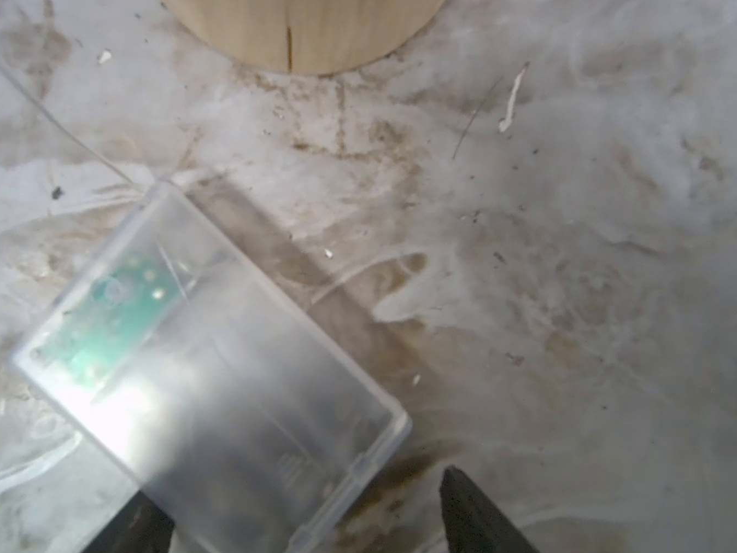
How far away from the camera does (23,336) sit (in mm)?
82

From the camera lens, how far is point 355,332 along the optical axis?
0.10 m

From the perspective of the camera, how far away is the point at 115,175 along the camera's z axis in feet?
0.29

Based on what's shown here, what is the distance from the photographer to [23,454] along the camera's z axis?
8.2cm

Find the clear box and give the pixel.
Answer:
(212, 386)

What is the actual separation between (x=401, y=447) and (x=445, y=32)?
10.7 centimetres

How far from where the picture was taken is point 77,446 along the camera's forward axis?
0.278ft

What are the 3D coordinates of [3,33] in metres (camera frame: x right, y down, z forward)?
(-0.094, -0.059, 0.082)

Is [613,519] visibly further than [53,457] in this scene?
Yes

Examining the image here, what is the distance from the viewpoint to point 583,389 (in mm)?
114

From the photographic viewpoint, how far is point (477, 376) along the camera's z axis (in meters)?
0.11

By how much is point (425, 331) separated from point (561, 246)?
0.04 meters

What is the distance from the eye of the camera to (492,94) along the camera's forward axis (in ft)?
0.36

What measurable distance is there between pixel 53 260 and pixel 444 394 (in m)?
0.11

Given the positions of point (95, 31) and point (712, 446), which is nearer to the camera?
point (95, 31)

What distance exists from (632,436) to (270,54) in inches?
5.47

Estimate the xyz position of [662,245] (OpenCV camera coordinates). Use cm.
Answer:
(8.2, -0.8, 12.0)
